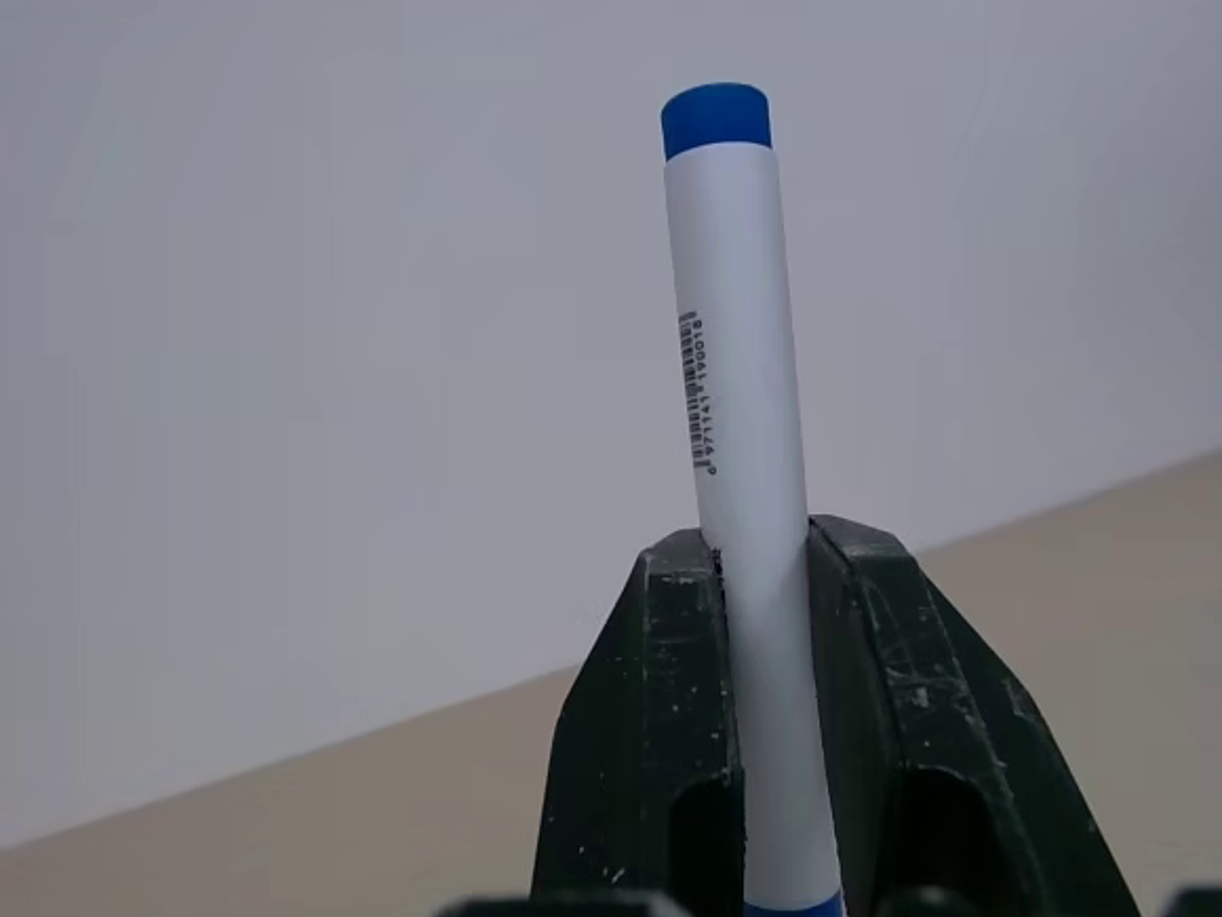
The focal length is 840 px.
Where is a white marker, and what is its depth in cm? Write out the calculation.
Pixel: (742, 456)
Edges: (700, 522), (807, 512)
Size in pixels = sqrt((807 - 700)^2 + (522 - 512)^2) = 107 px
Real size ≈ 1.2 cm
Distance = focal length * real size / size in pixels = 840 * 1.2 / 107 = 9.4 cm
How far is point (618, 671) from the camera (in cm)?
6.8
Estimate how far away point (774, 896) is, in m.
0.092
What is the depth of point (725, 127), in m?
0.089
